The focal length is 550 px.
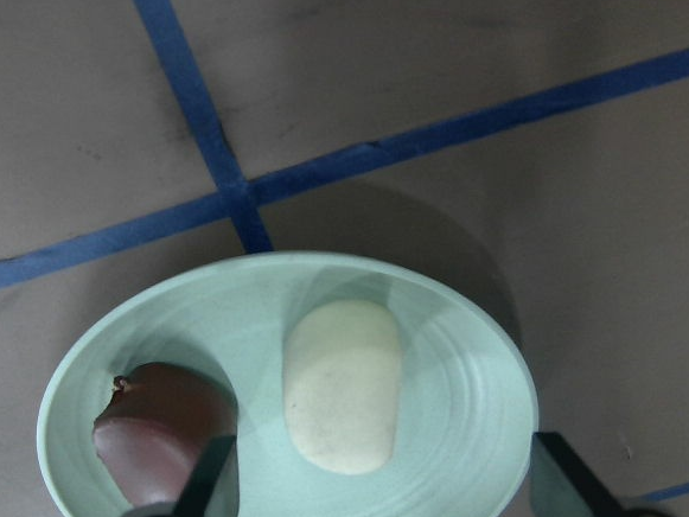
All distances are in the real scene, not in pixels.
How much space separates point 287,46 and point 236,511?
0.135m

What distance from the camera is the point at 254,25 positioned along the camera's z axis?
0.163 m

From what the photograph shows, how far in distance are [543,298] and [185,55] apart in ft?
0.533

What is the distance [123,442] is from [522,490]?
0.202 metres

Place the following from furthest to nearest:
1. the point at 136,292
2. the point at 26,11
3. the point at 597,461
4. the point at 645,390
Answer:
the point at 597,461 → the point at 645,390 → the point at 136,292 → the point at 26,11

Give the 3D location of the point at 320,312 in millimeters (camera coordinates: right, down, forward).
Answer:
(-9, 20, 206)

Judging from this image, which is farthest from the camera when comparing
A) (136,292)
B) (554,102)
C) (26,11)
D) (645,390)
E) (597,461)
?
(597,461)

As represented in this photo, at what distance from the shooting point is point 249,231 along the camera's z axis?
197mm

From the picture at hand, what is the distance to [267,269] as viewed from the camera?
0.194 m

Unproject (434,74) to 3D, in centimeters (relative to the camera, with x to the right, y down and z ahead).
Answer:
(2.9, -5.9, 17.6)

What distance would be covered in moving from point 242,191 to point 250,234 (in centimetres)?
1.7

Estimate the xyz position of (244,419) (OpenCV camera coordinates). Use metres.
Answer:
(-0.043, 0.069, 0.237)

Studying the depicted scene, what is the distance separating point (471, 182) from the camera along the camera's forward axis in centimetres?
19.5

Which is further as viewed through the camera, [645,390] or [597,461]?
[597,461]

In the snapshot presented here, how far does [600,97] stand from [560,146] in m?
0.020

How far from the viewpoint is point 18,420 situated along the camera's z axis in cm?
23.1

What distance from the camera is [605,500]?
0.114 metres

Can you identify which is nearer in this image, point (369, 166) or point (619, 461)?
point (369, 166)

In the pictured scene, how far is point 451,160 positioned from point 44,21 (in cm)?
13.3

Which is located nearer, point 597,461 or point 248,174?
point 248,174

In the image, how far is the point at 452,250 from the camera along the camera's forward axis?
20.9 centimetres

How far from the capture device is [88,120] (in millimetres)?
172

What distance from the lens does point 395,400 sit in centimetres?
19.6
